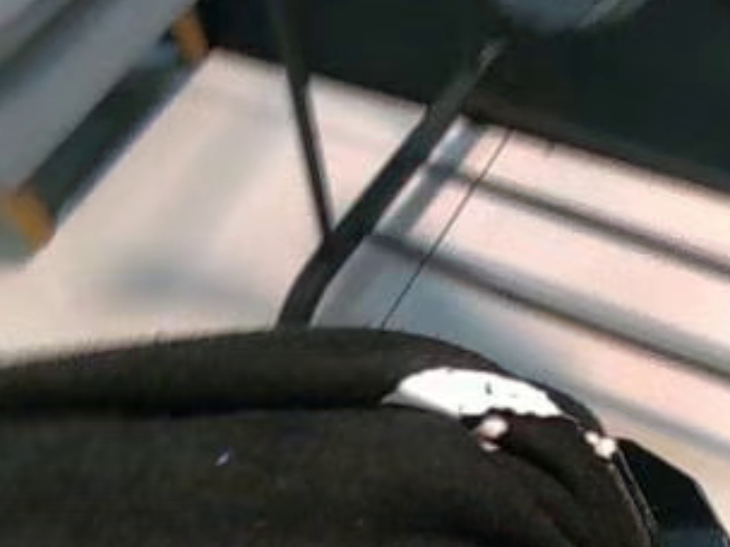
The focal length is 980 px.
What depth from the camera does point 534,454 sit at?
0.259ft

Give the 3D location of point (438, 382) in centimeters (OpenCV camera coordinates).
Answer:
(0.6, 1.0, 8.4)

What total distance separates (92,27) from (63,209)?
233 millimetres

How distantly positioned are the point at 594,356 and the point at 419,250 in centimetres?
22.7

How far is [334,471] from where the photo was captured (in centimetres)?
7.5

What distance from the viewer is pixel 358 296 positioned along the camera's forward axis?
1.03 metres

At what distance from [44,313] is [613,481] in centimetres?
104.6

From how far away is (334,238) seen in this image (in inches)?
35.53

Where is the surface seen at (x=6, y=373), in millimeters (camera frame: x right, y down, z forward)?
(-34, 10, 96)

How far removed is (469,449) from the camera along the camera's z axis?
7.6 centimetres

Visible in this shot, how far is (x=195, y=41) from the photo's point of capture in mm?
1290

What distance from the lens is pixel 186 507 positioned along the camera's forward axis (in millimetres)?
75

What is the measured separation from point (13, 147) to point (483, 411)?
97.5cm

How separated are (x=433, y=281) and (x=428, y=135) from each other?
6.07 inches

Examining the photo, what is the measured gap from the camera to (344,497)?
74 millimetres

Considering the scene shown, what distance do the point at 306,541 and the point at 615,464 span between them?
2.8cm

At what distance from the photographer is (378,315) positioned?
1.00 meters

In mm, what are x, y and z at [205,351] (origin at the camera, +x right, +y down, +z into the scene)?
(-15, 7, 92)
